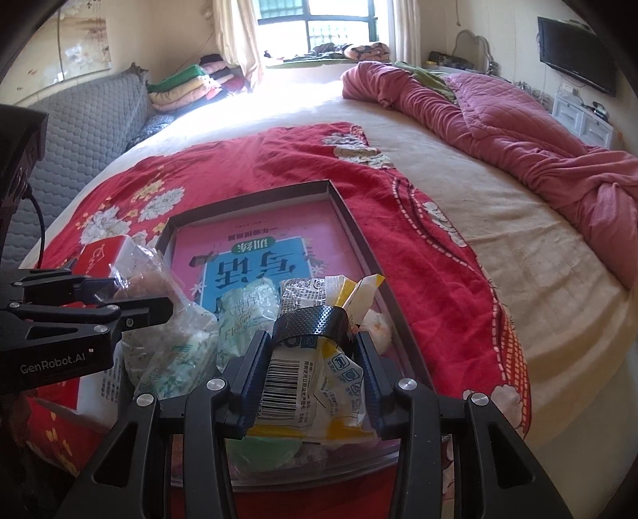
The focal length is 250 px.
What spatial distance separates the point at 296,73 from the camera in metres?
2.065

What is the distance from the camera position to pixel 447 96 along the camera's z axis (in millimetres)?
582

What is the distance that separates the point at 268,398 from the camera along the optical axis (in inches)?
3.89

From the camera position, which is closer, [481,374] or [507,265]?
[481,374]

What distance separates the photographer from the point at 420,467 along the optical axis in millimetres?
41

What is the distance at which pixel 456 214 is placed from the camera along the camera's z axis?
0.285 m

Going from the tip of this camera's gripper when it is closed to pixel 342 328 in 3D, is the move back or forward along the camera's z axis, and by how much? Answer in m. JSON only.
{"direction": "back", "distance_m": 0.019}

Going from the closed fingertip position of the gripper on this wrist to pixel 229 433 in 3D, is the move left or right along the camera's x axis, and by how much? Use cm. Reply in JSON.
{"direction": "left", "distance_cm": 2.8}

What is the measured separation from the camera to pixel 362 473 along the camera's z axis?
0.100 metres

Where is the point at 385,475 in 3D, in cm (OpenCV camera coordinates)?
(4.7, 13.2, 11.6)

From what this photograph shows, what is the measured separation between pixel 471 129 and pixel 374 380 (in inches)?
23.29

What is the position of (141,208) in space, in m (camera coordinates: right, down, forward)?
(-0.354, -0.133, 0.403)

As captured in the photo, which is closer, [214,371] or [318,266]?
[214,371]

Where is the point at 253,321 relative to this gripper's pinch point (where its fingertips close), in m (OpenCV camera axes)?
(-0.040, -0.006, 0.025)

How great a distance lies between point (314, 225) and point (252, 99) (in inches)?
52.84

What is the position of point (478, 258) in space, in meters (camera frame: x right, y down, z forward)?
(0.175, -0.015, 0.220)

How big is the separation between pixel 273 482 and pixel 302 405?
0.070 meters

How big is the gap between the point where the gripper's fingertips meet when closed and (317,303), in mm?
21

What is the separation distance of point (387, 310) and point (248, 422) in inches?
5.67

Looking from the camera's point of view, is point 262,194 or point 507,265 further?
point 262,194

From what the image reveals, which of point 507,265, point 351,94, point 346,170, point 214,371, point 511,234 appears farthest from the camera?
point 351,94

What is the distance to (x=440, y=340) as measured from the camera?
0.177 meters

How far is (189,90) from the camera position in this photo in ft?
4.183

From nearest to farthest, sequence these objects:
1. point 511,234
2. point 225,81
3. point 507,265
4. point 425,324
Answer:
point 425,324, point 507,265, point 511,234, point 225,81

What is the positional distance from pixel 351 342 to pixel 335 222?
19.7 cm

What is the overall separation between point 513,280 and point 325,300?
230 millimetres

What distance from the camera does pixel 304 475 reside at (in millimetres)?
109
